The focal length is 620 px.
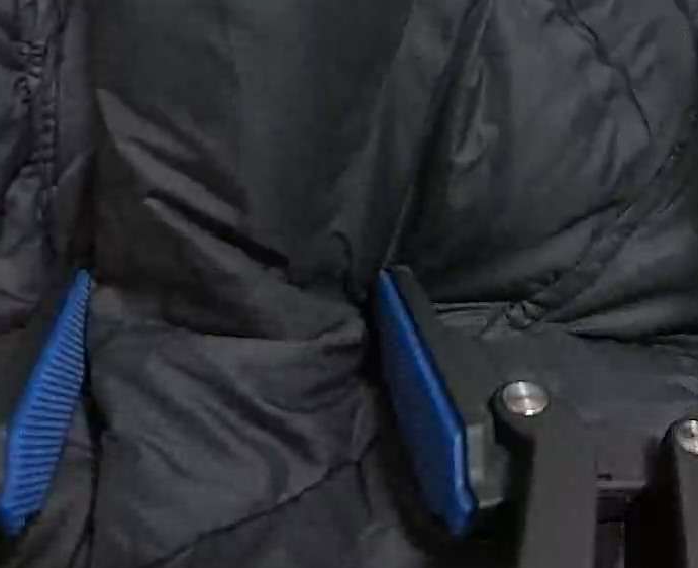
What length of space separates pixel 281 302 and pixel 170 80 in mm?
43

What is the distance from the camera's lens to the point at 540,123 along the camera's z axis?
126mm

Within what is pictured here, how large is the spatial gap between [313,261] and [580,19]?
8.5cm

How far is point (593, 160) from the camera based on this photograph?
0.430ft

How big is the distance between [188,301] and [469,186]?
59 millimetres

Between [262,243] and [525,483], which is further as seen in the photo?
[262,243]

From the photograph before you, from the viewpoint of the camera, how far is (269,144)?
101mm

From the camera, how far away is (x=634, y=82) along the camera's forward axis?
0.135 meters

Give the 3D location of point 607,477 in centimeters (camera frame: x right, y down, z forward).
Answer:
(3.6, 2.8, 7.9)

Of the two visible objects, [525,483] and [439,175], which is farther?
[439,175]

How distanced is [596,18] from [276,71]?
0.083m

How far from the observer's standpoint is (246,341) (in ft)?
0.355

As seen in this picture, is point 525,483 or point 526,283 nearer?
point 525,483

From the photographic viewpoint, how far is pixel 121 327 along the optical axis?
0.112m

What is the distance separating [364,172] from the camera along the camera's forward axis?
11.4cm

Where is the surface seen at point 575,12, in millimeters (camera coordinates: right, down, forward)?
(55, -59, 130)

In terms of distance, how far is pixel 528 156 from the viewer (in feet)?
0.413

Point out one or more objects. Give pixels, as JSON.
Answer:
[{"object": "black jacket", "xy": [354, 16]}]
